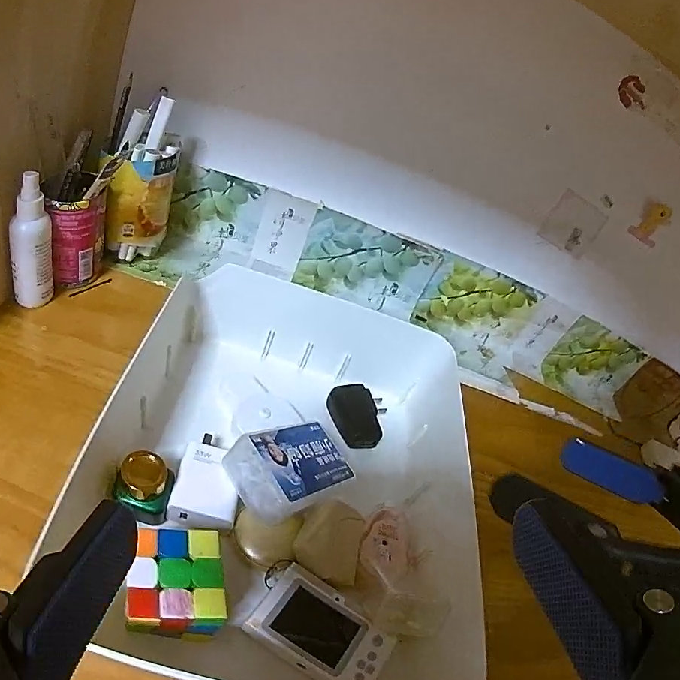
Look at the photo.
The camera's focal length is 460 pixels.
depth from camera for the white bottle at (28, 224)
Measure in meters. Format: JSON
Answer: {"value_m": 0.328}
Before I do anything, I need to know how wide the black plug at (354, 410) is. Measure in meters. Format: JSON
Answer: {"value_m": 0.042}
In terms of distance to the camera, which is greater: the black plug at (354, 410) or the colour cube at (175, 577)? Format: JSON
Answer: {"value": "black plug"}
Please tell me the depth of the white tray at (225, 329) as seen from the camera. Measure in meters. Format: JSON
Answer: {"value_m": 0.423}
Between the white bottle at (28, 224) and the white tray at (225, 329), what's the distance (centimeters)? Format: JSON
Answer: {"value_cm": 21.0}
